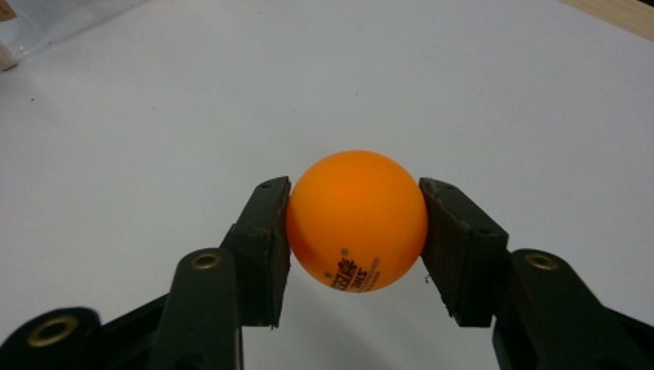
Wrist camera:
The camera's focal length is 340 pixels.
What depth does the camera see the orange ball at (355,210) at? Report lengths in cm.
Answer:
7
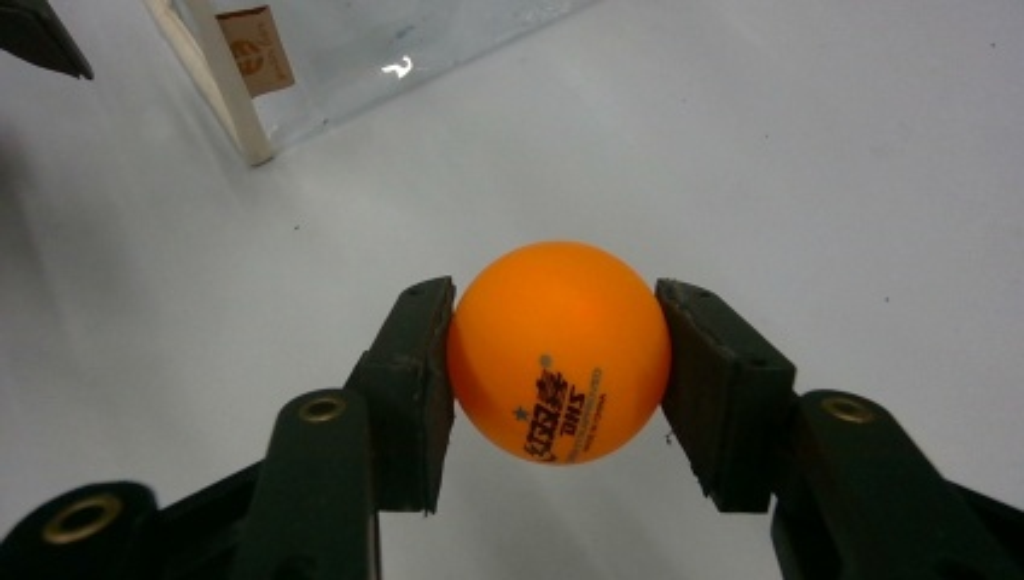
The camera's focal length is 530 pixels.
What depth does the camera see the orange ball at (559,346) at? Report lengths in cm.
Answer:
7
